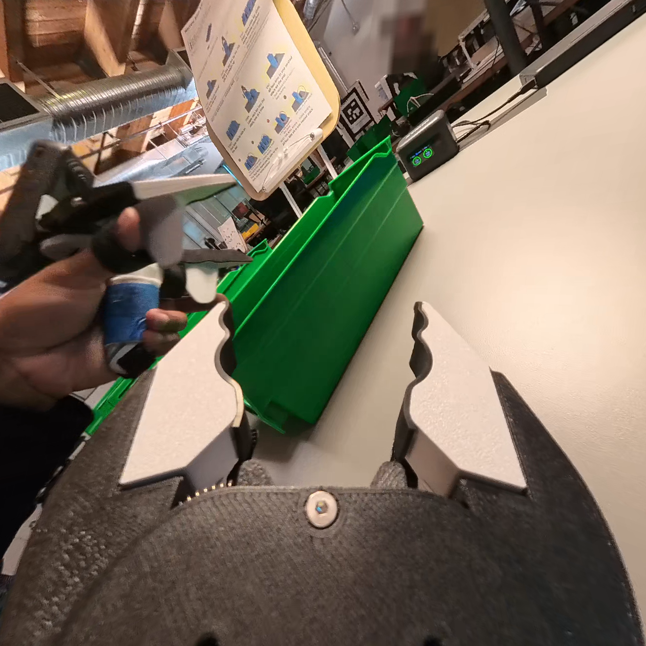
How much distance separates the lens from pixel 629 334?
0.123 m

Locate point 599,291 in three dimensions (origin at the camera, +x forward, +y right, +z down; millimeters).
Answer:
(143, 146, -16)

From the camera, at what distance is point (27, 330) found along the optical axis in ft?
0.547

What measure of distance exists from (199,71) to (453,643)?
0.938m

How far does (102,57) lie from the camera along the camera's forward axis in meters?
3.157

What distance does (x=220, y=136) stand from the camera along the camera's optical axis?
672mm

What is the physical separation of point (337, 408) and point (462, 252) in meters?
0.177

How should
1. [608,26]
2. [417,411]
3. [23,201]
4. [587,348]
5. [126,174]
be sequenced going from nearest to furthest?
1. [417,411]
2. [587,348]
3. [23,201]
4. [608,26]
5. [126,174]

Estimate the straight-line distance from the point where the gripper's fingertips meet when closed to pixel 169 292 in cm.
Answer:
18.5

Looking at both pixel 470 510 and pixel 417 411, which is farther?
pixel 417 411

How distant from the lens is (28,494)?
7.72 inches

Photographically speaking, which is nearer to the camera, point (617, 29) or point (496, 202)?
point (496, 202)

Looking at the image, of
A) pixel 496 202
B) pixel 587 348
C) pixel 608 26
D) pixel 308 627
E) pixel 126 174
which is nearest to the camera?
pixel 308 627

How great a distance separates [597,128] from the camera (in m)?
0.229

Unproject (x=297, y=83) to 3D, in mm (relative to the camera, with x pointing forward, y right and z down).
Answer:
(528, -49, -467)

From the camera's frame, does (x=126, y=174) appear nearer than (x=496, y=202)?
No

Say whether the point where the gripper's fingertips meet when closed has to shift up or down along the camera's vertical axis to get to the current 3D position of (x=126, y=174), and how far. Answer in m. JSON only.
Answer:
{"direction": "up", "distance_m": 2.674}

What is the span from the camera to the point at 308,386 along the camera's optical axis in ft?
0.711

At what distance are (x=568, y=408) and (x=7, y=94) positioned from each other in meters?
3.695

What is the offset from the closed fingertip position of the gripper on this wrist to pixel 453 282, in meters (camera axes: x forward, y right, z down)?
(0.072, 0.110, -0.019)

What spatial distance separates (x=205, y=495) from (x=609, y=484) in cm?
13.7

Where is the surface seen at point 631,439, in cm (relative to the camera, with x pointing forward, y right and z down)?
(10.1, 11.5, 4.4)

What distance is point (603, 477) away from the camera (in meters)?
0.100

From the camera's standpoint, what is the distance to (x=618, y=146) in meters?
0.200

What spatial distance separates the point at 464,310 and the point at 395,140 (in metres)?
1.728

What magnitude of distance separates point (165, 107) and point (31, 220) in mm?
4654

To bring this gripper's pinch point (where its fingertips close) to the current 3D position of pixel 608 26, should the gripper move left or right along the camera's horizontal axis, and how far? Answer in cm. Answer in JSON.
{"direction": "right", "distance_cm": 33.2}
